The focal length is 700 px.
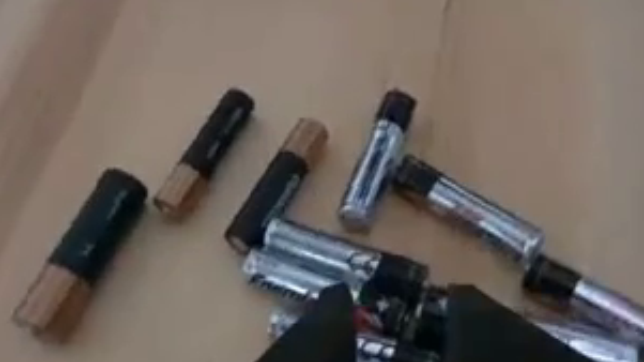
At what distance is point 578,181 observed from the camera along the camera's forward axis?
191 mm

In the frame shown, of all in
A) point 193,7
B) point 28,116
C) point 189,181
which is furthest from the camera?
point 193,7

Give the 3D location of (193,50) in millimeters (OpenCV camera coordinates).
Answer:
(-43, -43, 232)

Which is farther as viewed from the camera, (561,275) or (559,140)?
(559,140)

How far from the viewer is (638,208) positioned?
18.4 centimetres

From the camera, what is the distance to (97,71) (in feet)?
0.76

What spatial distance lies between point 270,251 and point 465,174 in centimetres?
5.9

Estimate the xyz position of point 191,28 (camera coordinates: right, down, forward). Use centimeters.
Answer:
(-4.5, -5.2, 23.8)

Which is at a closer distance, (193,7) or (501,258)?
(501,258)

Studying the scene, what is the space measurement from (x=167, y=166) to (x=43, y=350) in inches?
2.45

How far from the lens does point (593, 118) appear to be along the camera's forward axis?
0.663 ft

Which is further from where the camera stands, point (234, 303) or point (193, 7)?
point (193, 7)

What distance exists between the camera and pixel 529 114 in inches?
8.06

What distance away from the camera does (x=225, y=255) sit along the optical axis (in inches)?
7.45

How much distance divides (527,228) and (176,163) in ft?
0.32

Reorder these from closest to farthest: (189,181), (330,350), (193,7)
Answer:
(330,350), (189,181), (193,7)

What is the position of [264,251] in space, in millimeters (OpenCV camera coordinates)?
(-15, 19, 182)

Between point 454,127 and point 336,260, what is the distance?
0.06 metres

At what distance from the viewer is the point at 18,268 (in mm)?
193

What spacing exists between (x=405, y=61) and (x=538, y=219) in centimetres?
6.8

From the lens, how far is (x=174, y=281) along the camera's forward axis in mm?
186

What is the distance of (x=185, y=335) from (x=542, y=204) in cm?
10.1

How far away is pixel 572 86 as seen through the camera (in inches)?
8.24
